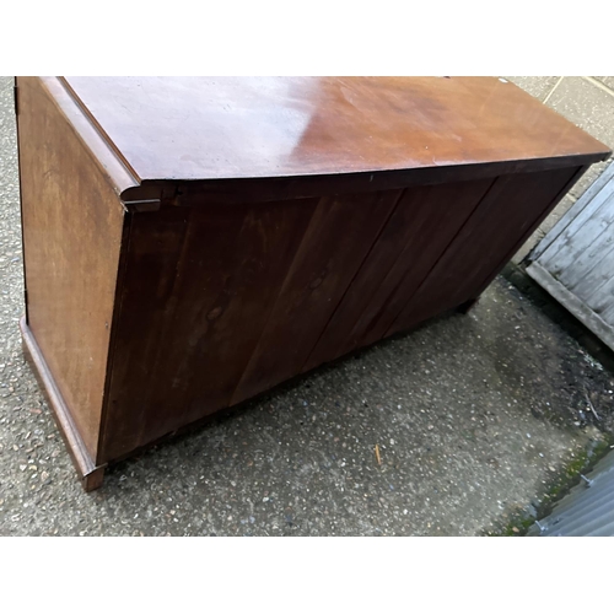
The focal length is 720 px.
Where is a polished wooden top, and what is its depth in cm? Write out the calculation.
Position in the image: (319, 125)
Edge pixels: (84, 111), (607, 147)
Size in pixels = √((607 - 84)² + (147 - 111)²) = 524 px
Actual size ≈ 127.0 cm
Distance from the camera = focal length · actual size / size in pixels = 720 · 127.0 / 524 = 174.5 cm
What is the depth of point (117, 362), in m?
1.68
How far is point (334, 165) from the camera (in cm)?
164.0
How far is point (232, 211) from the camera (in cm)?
155.6
